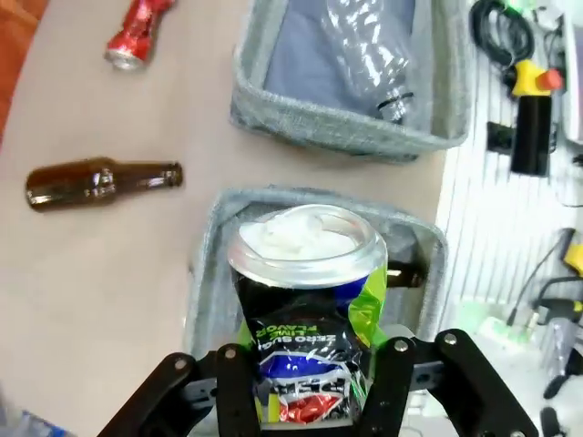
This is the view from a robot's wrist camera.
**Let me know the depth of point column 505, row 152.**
51.4 centimetres.

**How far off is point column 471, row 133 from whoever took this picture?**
51.0 centimetres.

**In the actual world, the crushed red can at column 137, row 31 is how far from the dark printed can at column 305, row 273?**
34.1 centimetres.

